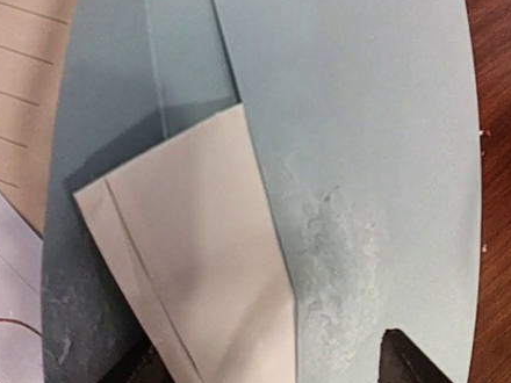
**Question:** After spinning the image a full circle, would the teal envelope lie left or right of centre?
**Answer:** right

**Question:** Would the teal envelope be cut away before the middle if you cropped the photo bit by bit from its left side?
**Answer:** no

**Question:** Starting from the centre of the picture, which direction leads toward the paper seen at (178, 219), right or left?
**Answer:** left

